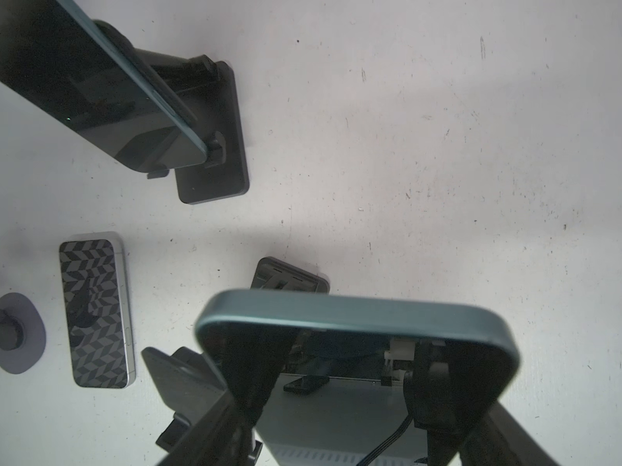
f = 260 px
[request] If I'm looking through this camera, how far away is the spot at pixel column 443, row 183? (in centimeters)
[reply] ~21.2 cm
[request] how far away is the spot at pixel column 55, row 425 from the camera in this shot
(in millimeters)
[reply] ~319 mm
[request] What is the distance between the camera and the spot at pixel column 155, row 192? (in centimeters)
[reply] ~29.0 cm
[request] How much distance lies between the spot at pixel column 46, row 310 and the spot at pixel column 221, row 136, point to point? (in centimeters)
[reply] ~28.2 cm
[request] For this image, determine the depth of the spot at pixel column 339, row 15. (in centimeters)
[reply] ~24.1 cm
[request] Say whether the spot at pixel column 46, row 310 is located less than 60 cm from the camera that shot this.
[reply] yes
